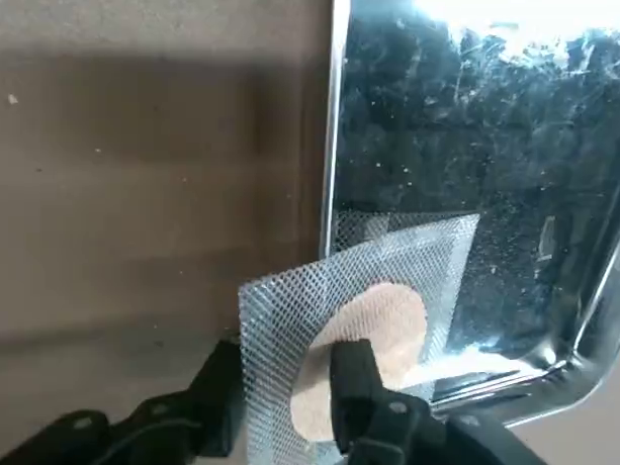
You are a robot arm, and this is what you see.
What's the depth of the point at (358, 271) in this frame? 153 millimetres.
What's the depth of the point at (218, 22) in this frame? 122 millimetres.
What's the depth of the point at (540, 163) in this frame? 185 millimetres.
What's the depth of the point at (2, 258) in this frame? 131 millimetres.
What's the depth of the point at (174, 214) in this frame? 143 millimetres.
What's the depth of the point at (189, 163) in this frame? 137 millimetres.
